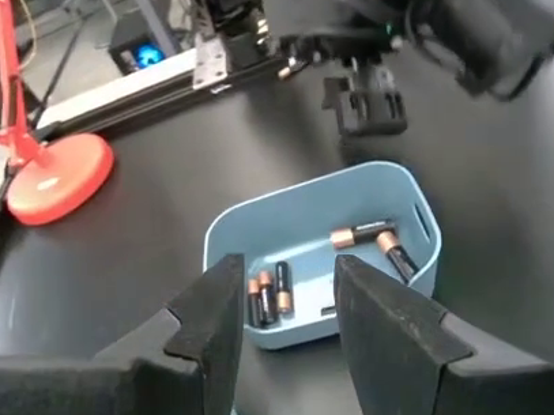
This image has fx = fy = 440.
camera depth of the spot at pixel (244, 219)	34.8 cm
front-most of the spot at pixel (168, 204), the spot at pixel (452, 67)	the spot at pixel (452, 67)
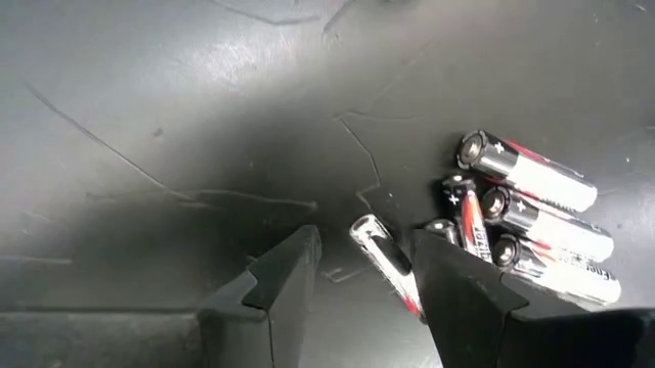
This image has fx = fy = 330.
camera depth of the spot at pixel (144, 125)	9.1 cm
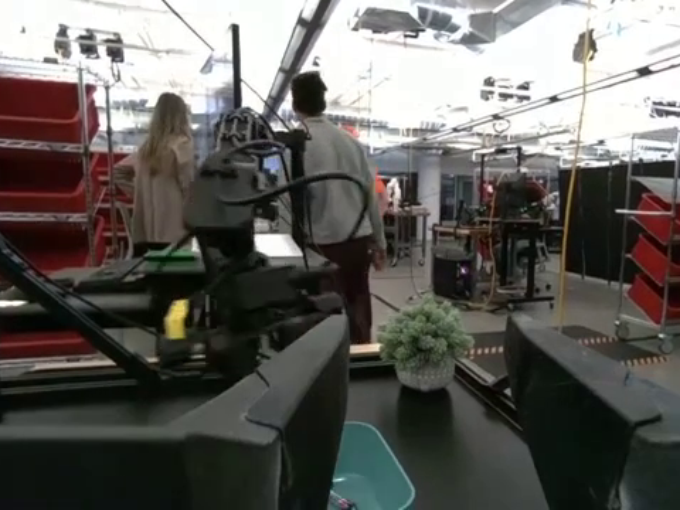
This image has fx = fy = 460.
camera depth of the spot at pixel (401, 427)	60.4 cm
